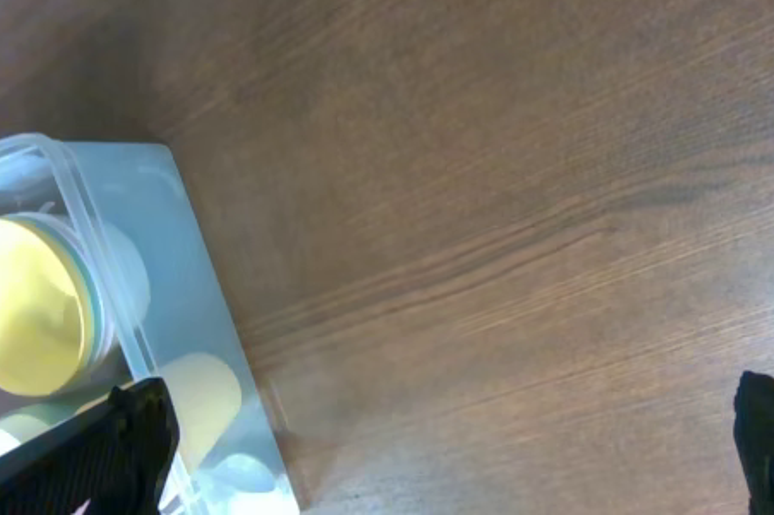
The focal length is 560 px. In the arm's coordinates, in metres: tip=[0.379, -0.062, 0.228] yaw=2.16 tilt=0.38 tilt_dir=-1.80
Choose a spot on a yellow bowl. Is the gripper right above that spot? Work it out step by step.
Yellow bowl: at (14, 293)
Going straight down, the gripper lands at: (552, 207)
Gap right in the image ≈ -0.336 m
Gap up in the image ≈ -0.063 m
Image right, in the arm's axes = (cos(yaw), sin(yaw)) = (cos(2.16), sin(2.16)) = (-0.556, 0.831)
Image up, in the arm's axes = (-sin(yaw), cos(yaw)) = (-0.831, -0.556)
Move = gap right × image right + gap up × image up = -0.336 × (-0.556, 0.831) + (-0.063) × (-0.831, -0.556) = (0.239, -0.244) m
Goal = tip + move = (0.379, -0.062) + (0.239, -0.244) = (0.618, -0.306) m
Length of the move = √(0.239² + (-0.244)²) = 0.342 m
Lined up (within 0.02 m)? 0.342 ≥ 0.02, so no
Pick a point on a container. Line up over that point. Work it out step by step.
Container: at (98, 190)
Going straight down, the gripper lands at: (552, 207)
Gap right in the image ≈ -0.244 m
Gap up in the image ≈ 0.009 m
Image right, in the arm's axes = (cos(yaw), sin(yaw)) = (cos(2.16), sin(2.16)) = (-0.556, 0.831)
Image up, in the arm's axes = (-sin(yaw), cos(yaw)) = (-0.831, -0.556)
Move = gap right × image right + gap up × image up = -0.244 × (-0.556, 0.831) + 0.009 × (-0.831, -0.556) = (0.128, -0.208) m
Goal = tip + move = (0.379, -0.062) + (0.128, -0.208) = (0.507, -0.270) m
Length of the move = √(0.128² + (-0.208)²) = 0.244 m
Lined up before moving (within 0.02 m)? 0.244 ≥ 0.02, so no
